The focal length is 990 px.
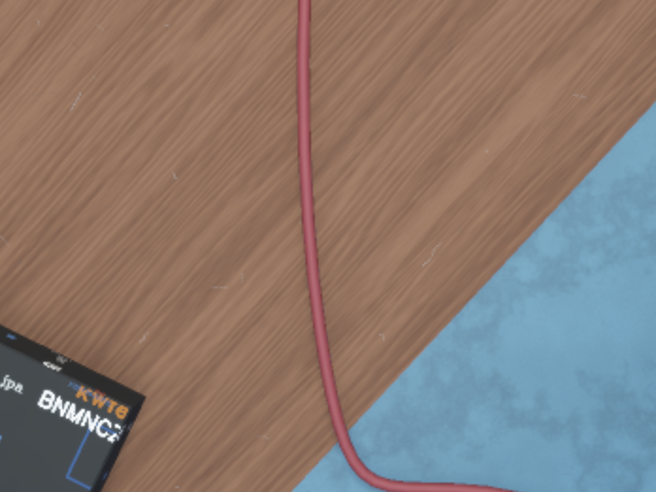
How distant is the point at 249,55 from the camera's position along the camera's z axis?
396 mm

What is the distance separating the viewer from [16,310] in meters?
0.404

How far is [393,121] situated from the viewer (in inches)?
15.49

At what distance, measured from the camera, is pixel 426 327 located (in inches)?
15.54

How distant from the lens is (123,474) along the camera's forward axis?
403 millimetres

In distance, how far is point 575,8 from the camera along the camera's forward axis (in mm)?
388

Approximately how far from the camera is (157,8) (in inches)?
15.65

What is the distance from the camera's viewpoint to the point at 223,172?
39.8 cm

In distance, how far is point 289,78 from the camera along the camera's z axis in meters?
0.395
